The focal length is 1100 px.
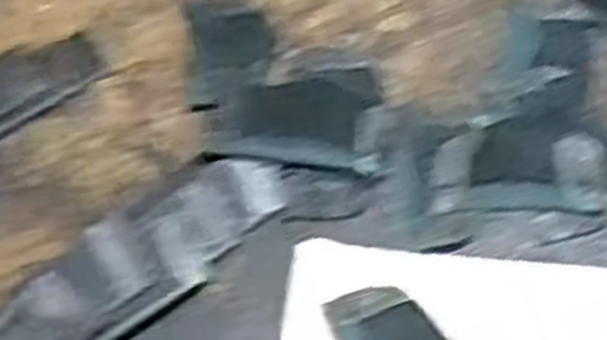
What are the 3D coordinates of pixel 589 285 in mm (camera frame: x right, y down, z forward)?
(89, 36, 338)

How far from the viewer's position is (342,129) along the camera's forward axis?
15.66 inches

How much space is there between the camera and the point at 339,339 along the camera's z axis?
33.4cm

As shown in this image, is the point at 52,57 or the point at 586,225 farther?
the point at 52,57

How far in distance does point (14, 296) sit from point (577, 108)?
0.667 ft

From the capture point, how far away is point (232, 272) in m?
0.377

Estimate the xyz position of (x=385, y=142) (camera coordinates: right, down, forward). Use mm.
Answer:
(30, -10, 395)

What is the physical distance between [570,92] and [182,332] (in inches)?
6.31

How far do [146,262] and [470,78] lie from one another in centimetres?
13.5

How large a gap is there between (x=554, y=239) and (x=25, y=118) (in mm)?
202

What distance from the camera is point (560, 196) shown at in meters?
0.374

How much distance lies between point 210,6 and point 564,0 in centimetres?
13.9

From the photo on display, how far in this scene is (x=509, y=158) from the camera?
1.260 ft

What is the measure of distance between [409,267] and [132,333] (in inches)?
3.70

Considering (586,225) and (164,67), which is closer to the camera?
(586,225)

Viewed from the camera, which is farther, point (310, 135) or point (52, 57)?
point (52, 57)

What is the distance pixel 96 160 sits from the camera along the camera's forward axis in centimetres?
41.2

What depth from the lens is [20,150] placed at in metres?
0.418

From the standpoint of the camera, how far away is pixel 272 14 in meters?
0.433

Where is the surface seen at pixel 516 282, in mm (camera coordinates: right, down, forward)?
(66, 35, 341)

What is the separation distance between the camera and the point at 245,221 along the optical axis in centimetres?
38.5
